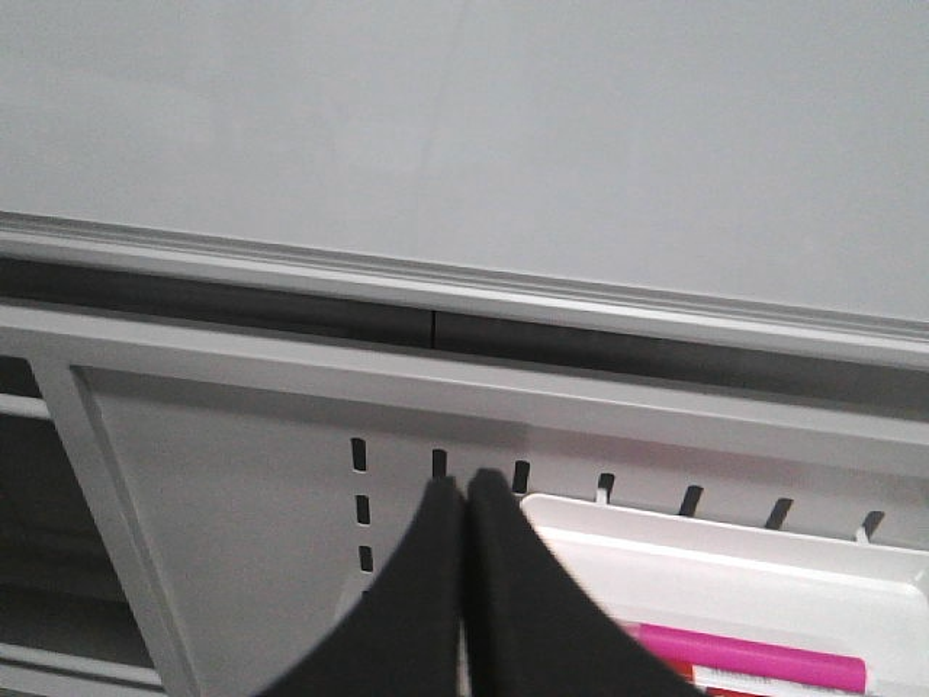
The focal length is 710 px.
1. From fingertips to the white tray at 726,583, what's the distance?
The distance separating the white tray at 726,583 from the fingertips is 233mm.
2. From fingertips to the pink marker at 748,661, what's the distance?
The distance separating the pink marker at 748,661 from the fingertips is 221mm.
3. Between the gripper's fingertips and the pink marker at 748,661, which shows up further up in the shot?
In the shot, the gripper's fingertips appear further up.
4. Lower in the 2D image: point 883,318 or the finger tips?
The finger tips are lower in the 2D image.
